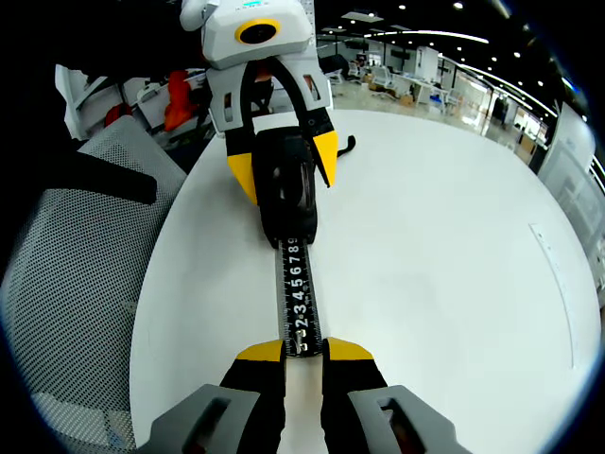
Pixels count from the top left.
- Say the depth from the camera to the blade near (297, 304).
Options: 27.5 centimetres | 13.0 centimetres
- 13.0 centimetres
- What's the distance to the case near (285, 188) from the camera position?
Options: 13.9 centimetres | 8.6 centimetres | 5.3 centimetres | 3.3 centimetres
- 13.9 centimetres
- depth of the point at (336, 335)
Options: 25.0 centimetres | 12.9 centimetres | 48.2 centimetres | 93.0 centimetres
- 12.9 centimetres
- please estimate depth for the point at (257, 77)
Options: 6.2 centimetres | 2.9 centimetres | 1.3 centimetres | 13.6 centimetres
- 13.6 centimetres
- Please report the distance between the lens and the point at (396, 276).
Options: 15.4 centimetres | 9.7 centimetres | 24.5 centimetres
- 15.4 centimetres
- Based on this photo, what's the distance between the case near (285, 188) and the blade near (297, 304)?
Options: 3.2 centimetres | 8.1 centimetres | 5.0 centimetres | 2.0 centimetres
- 8.1 centimetres
